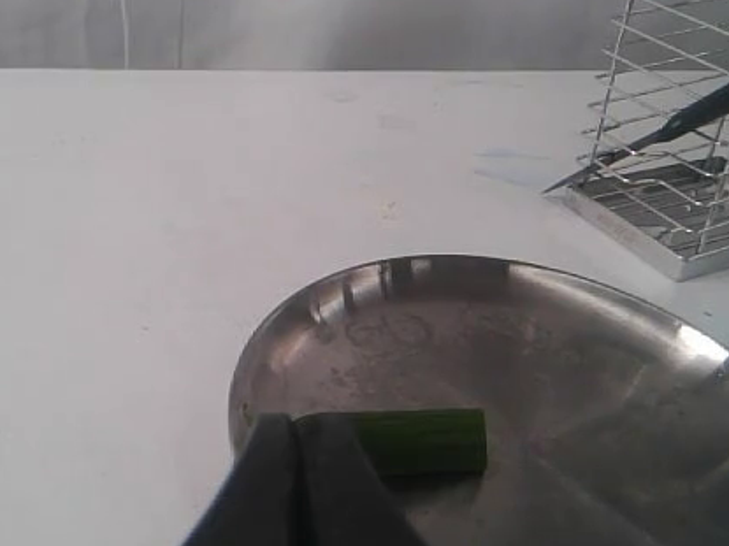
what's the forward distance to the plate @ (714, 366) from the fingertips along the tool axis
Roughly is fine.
around 27 centimeters
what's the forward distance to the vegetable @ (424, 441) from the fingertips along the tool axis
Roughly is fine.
around 19 centimeters
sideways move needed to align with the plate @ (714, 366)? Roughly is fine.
20 centimeters right
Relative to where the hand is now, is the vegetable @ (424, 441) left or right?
right
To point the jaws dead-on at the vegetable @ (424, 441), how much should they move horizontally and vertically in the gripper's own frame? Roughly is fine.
5 centimeters right, 12 centimeters down
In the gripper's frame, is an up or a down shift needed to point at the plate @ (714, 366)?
down
